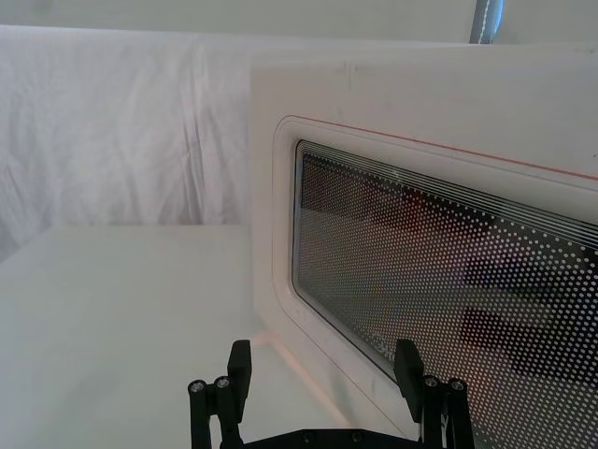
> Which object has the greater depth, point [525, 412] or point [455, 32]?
point [455, 32]
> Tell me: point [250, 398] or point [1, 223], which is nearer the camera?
point [250, 398]
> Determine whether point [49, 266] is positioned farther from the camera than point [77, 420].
yes
